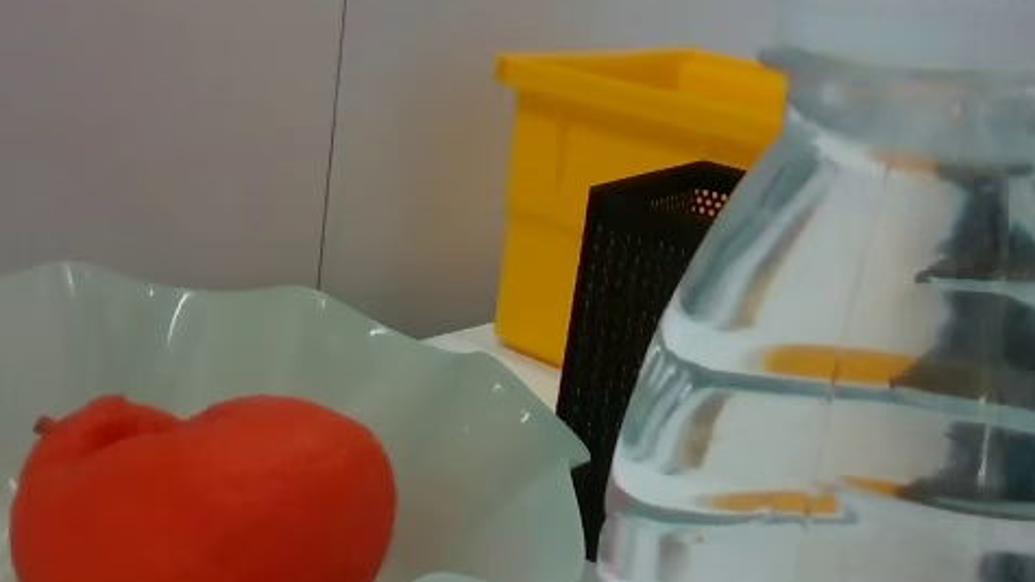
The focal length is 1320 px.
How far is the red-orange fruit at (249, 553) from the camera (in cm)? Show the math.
Real size ≈ 8.1 cm
Opposite edges: (11, 550), (386, 555)
Size in the image = sqrt((386 - 11)^2 + (555 - 550)^2) = 375 px
Depth = focal length * real size / size in the image = 1320 * 8.1 / 375 = 28.5 cm
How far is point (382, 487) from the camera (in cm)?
30.1
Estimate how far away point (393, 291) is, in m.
0.590
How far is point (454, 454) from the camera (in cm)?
36.4
